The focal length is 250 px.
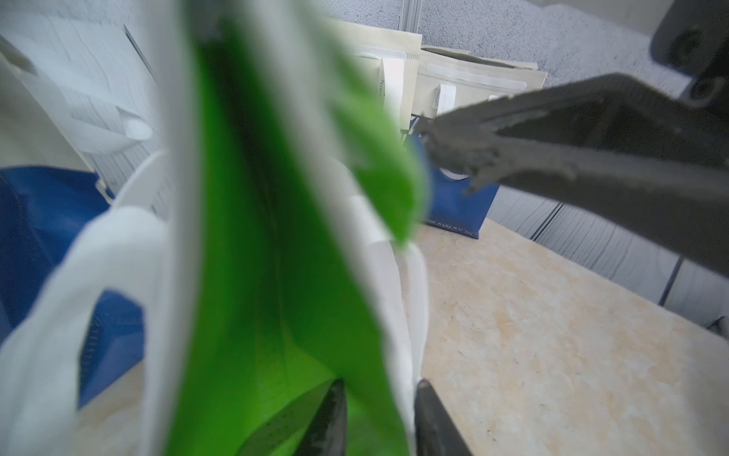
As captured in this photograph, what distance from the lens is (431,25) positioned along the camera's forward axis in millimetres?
558

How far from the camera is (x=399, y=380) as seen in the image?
0.08 m

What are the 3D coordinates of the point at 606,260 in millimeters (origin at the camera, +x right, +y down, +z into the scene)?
(459, 40, 497)

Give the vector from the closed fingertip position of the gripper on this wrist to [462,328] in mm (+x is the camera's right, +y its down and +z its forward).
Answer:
(119, 61, 241)

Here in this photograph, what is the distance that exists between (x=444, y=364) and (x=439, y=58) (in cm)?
39.3

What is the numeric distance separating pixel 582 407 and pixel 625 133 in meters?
0.33

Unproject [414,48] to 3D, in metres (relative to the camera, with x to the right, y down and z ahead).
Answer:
(0.048, -0.199, 0.286)

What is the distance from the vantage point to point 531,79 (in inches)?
13.85

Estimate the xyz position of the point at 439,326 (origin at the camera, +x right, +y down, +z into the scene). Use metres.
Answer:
(0.087, 0.107, 0.332)

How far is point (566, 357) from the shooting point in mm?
325

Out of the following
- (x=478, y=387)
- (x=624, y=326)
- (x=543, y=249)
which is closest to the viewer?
(x=478, y=387)

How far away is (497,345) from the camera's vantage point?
324 mm

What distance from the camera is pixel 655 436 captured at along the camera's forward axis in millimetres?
265

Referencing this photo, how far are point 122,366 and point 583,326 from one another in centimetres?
55.6

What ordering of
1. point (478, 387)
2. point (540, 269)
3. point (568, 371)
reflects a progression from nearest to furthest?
1. point (478, 387)
2. point (568, 371)
3. point (540, 269)

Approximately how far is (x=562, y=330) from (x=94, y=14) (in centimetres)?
69.0

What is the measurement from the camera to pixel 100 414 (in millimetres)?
210

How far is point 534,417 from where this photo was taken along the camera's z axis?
26.4 cm

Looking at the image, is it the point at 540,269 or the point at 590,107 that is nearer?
the point at 590,107

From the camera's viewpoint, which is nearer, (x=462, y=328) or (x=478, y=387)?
(x=478, y=387)

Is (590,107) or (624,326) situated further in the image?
(624,326)

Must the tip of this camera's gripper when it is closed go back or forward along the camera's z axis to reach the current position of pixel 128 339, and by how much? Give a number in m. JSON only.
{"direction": "forward", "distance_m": 0.149}

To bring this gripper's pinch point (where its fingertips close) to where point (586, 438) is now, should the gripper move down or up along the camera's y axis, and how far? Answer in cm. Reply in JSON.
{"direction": "down", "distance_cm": 13.8}

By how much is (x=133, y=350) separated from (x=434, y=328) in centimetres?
32.3

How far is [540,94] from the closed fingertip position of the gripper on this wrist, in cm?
10.0

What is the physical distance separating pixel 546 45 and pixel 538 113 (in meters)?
0.53

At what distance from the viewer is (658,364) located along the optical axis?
1.097ft
